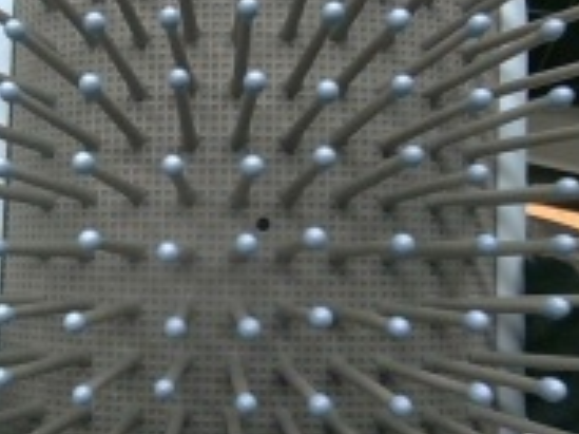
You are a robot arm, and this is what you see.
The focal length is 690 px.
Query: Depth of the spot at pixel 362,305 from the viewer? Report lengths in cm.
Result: I'd say 8 cm.
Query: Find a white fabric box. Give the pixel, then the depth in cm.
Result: I can't find the white fabric box in this picture.
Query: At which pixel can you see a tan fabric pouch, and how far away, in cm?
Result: I can't answer that: there isn't a tan fabric pouch in the photo.
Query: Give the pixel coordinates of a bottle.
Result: I can't find the bottle in this picture.
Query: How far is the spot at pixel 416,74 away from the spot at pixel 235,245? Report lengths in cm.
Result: The distance is about 3 cm.
